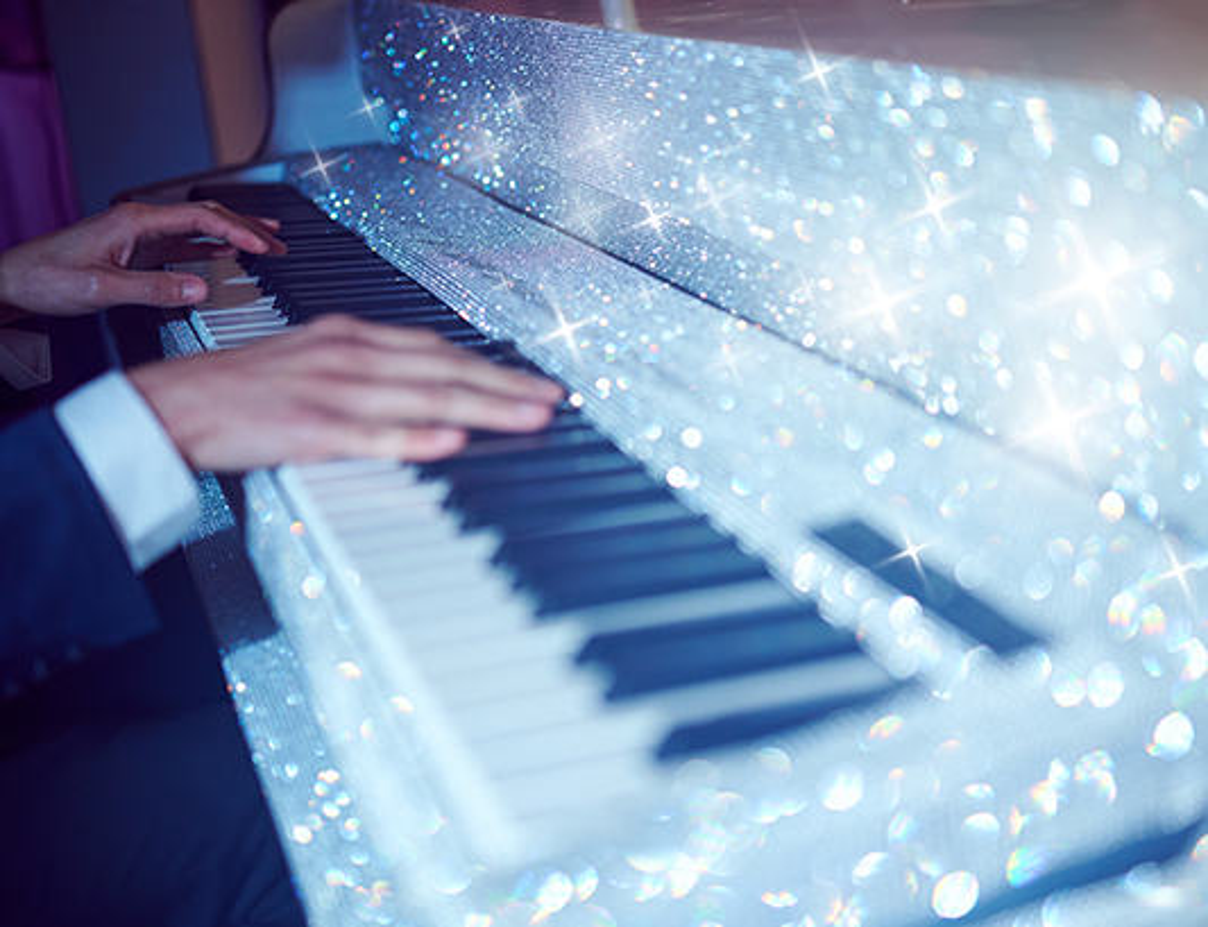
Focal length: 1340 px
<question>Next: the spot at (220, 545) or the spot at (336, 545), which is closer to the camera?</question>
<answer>the spot at (336, 545)</answer>
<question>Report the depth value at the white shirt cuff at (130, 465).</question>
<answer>605 millimeters</answer>
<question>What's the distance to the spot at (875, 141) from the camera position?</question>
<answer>544 millimeters</answer>
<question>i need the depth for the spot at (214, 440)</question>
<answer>620 millimeters</answer>
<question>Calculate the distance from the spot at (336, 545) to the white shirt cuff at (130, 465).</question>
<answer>124 millimeters</answer>
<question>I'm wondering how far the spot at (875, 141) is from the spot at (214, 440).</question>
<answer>325 millimeters</answer>
